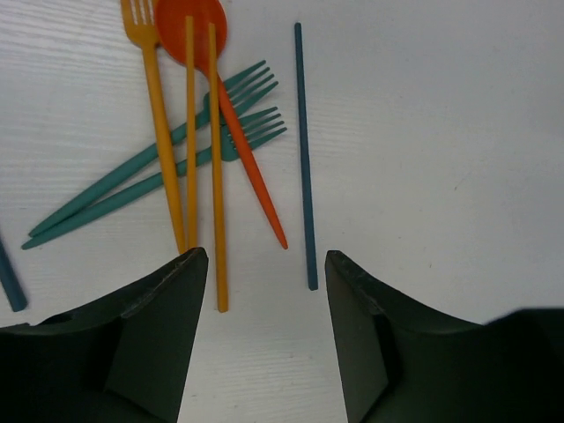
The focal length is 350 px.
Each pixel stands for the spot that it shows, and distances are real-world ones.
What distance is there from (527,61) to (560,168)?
104 millimetres

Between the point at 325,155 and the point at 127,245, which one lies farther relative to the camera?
the point at 325,155

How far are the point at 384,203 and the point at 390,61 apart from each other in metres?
0.103

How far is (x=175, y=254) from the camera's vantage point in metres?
0.234

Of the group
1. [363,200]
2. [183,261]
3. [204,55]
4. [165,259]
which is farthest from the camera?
[363,200]

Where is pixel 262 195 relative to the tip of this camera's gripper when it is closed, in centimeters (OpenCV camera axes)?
(-0.6, -3.2, 8.6)

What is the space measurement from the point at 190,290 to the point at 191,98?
12.3 cm

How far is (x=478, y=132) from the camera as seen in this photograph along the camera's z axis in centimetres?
27.5

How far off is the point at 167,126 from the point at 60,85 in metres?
0.063

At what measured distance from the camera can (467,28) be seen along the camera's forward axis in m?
0.252

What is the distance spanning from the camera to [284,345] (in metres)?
0.272

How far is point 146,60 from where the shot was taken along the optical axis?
7.78 inches

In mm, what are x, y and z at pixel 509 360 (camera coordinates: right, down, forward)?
(26, 16, 38)

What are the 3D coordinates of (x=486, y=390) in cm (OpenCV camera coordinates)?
(2.6, 2.2, 4.3)

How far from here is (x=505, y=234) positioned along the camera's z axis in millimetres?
307

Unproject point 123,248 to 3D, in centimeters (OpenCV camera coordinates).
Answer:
(-10.1, 2.0, 22.4)

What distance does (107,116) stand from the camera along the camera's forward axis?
0.204 meters

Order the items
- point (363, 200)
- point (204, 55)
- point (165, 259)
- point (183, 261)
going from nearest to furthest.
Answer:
point (183, 261) < point (204, 55) < point (165, 259) < point (363, 200)

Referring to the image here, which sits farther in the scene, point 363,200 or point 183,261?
point 363,200

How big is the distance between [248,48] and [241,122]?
0.046m

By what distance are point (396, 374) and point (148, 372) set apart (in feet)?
0.199

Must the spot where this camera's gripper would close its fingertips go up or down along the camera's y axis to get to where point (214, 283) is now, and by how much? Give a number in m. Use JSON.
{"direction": "down", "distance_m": 0.030}

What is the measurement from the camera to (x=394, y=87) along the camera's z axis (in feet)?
0.813

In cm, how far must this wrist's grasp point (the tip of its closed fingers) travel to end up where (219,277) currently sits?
10.2

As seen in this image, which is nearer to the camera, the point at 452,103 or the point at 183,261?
the point at 183,261

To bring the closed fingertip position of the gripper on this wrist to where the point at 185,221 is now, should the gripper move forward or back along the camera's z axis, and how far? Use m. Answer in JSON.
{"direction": "forward", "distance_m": 0.078}

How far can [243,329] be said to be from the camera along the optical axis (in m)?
0.260
